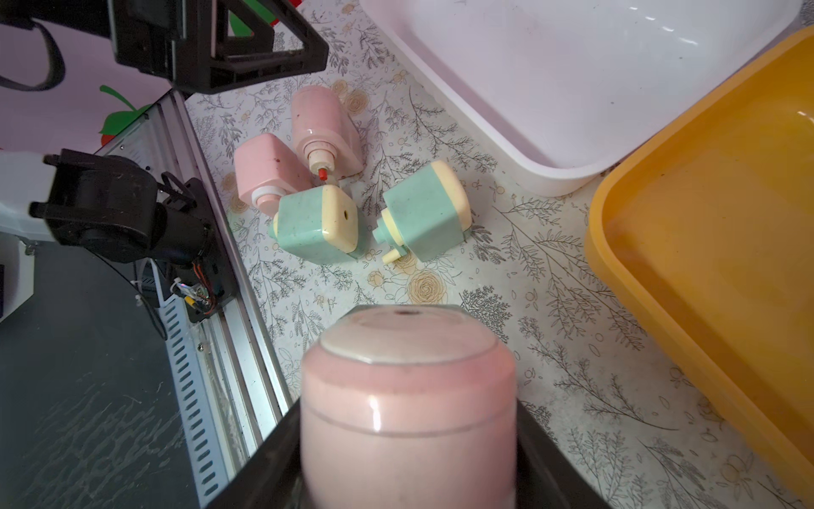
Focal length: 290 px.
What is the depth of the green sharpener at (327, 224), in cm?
27.7
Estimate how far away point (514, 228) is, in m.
0.291
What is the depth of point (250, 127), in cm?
43.7
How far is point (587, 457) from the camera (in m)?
0.228
